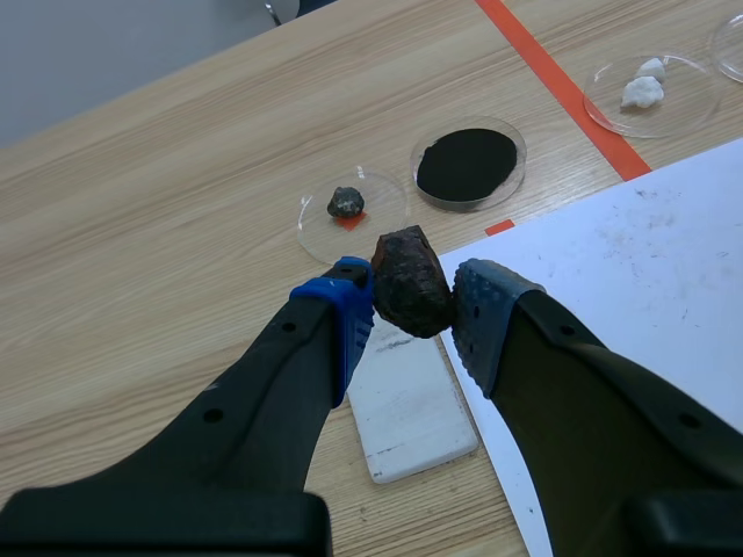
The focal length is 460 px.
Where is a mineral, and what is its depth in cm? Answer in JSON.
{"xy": [411, 286], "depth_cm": 14.0}
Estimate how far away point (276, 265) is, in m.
0.360
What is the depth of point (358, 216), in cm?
36.0
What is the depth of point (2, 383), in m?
0.375
